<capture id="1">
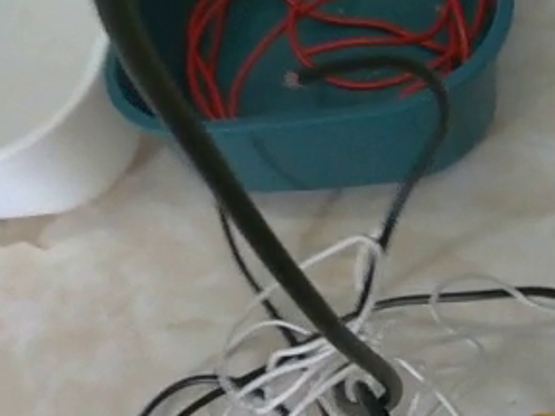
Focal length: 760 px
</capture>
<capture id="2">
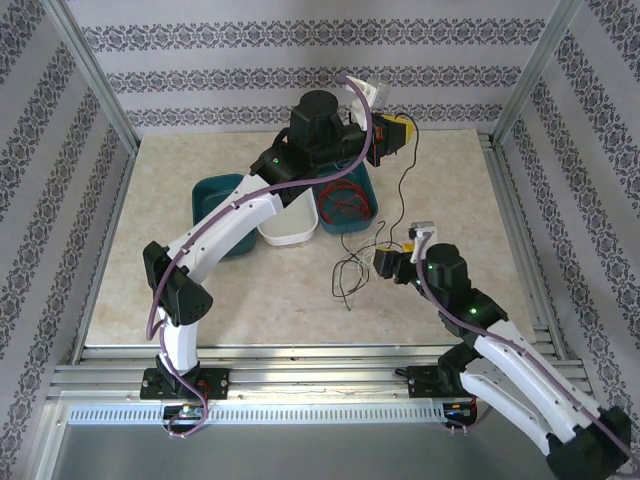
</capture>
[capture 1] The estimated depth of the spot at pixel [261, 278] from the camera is 31 centimeters.
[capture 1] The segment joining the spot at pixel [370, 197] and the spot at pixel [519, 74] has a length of 9 centimeters.
